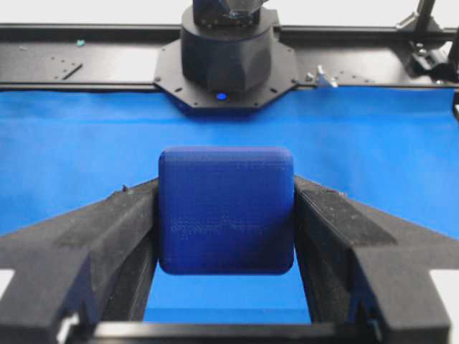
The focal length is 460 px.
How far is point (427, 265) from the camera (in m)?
0.088
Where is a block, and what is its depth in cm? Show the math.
Position in the image: (226, 218)
Edges: (158, 210), (292, 210)
Size in the image = 292 - 158 = 134 px
Physical size: about 4.2 cm
Depth = focal length * physical size / size in the image = 460 * 4.2 / 134 = 14.4 cm
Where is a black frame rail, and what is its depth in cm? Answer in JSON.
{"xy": [87, 68], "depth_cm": 69.9}
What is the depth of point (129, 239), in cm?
12.4
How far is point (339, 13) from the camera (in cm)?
81.7
